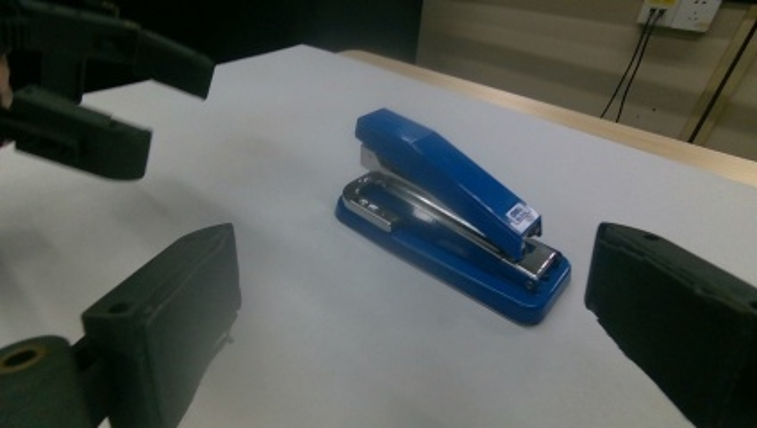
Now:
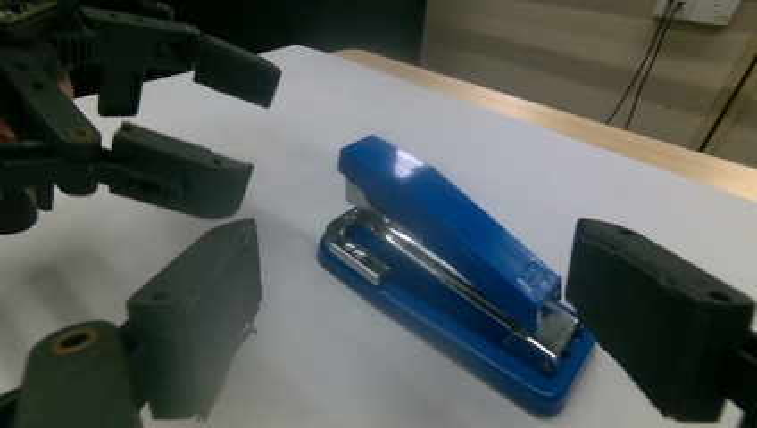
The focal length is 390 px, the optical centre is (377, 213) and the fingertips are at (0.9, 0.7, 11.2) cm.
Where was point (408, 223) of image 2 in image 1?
[415, 178]
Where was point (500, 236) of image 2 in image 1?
[491, 184]
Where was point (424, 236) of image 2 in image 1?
[429, 188]
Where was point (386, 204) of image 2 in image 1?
[396, 163]
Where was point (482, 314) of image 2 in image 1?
[479, 249]
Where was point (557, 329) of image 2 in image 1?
[539, 258]
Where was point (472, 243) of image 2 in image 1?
[468, 188]
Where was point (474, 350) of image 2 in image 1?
[471, 277]
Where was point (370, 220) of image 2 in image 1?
[382, 179]
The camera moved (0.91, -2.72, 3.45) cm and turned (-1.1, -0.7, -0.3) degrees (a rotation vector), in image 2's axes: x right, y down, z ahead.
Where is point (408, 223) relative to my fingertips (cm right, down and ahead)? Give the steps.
Same point in image 1: (415, 178)
Lens distortion: small
Corrected for the turn = (415, 178) rotated by (1.1, 0.7, 0.3) degrees = (420, 171)
Disparity in y = 171 − 223 = -52 px
Pixels from centre = 171 − 213 = -42 px
Depth = (focal length × move down − pixels from centre × move ahead) ÷ disparity = (390 × (-2.72) − (-42) × 3.45) ÷ (-52) = (-1060.8 − (-144.9)) ÷ (-52) = -915.9 ÷ (-52) = 17.6 cm
Right of the camera = (x − centre x) × depth ÷ focal length = (408 − 377) × 17.6 ÷ 390 = 1.4 cm
Down from the camera = (y − centre y) × depth ÷ focal length = (223 − 213) × 17.6 ÷ 390 = 0.5 cm
Offset = (right, down, depth) − fingertips = (1.4, 0.5, 17.6) − (0.9, 0.7, 11.2) = (0.5, -0.2, 6.4) cm
Would closing now pinch that exact spot? no
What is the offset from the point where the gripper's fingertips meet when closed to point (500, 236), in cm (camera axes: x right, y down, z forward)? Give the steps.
Same point in image 1: (491, 184)
Lens distortion: small
Corrected for the turn = (491, 184) rotated by (1.1, 0.7, 0.3) degrees = (497, 177)
Disparity in y = 177 − 236 = -59 px
Pixels from centre = 177 − 213 = -36 px
Depth = (focal length × move down − pixels from centre × move ahead) ÷ disparity = (390 × (-2.72) − (-36) × 3.45) ÷ (-59) = (-1060.8 − (-124.2)) ÷ (-59) = -936.6 ÷ (-59) = 15.9 cm
Right of the camera = (x − centre x) × depth ÷ focal length = (500 − 377) × 15.9 ÷ 390 = 5.0 cm
Down from the camera = (y − centre y) × depth ÷ focal length = (236 − 213) × 15.9 ÷ 390 = 0.9 cm
Offset = (right, down, depth) − fingertips = (5.0, 0.9, 15.9) − (0.9, 0.7, 11.2) = (4.1, 0.2, 4.7) cm
Would closing now pinch that exact spot? no
